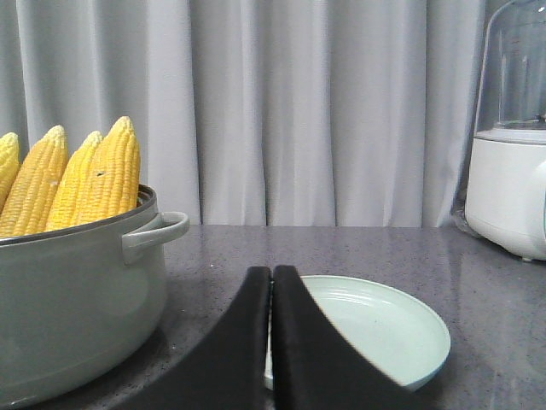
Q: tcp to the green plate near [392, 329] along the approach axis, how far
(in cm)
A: 21.7 cm
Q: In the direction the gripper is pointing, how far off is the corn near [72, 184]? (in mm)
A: 293 mm
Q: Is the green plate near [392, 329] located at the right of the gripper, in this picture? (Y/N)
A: Y
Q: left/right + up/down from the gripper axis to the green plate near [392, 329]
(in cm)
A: 11.1 cm right, then 18.7 cm down
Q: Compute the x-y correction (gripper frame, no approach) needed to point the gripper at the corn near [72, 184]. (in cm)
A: 19.3 cm left, then 7.2 cm down
